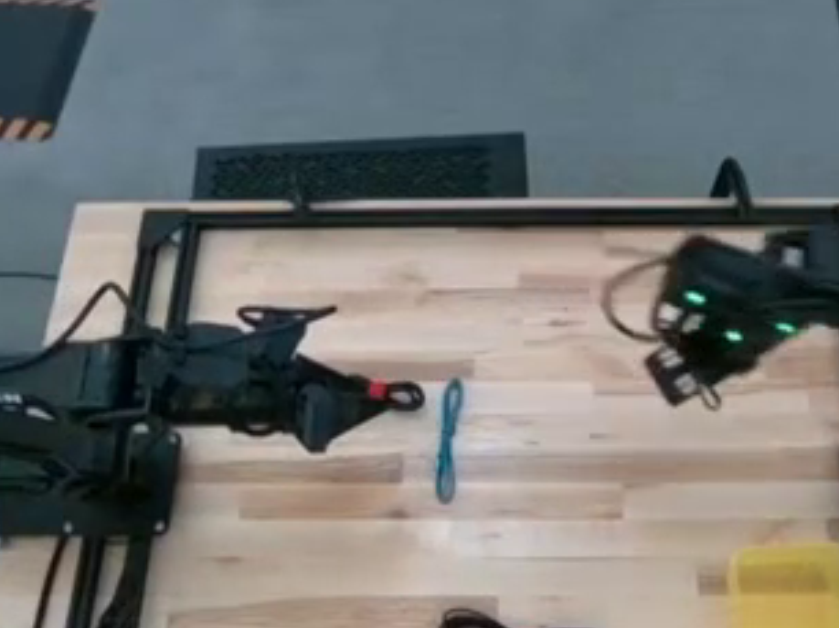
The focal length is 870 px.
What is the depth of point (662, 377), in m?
0.809
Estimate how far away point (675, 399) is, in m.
0.807
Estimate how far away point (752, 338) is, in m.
0.782
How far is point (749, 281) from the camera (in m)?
0.730
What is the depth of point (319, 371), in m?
0.885
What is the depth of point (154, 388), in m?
0.738
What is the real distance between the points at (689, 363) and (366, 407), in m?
0.309
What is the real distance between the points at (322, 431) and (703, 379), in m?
0.351
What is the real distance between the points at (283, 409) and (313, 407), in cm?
7.1
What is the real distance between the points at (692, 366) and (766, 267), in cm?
13.1
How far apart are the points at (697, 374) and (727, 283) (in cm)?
11.8
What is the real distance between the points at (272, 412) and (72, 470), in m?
0.241
